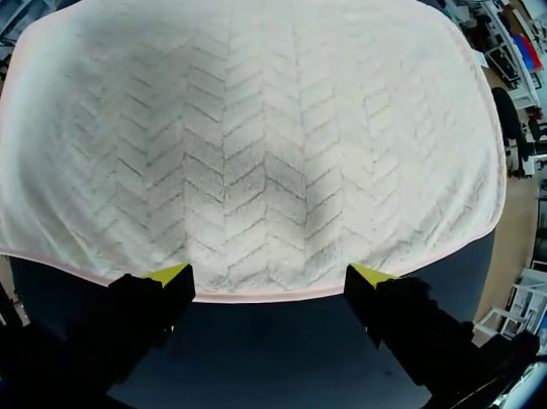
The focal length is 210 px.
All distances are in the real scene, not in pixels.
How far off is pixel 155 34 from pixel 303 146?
158 mm

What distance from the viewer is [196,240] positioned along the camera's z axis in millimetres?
129

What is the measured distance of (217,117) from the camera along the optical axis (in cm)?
12.6

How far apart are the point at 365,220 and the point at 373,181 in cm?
2.9

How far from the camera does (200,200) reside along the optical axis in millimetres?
128

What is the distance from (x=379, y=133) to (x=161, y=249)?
0.178m

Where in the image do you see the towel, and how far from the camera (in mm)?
[248,127], 129 mm

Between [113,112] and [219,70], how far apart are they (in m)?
0.087

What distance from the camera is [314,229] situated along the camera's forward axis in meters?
0.137

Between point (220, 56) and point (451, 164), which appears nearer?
point (220, 56)

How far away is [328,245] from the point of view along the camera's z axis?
13.9 cm

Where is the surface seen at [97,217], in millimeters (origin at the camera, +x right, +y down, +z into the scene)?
(-131, 12, 119)

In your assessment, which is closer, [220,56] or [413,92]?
[220,56]

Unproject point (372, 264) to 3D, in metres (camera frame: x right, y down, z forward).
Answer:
(0.074, 0.045, 0.144)

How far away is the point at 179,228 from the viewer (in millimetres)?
128

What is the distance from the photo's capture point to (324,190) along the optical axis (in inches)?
5.39

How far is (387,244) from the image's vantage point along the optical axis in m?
0.145
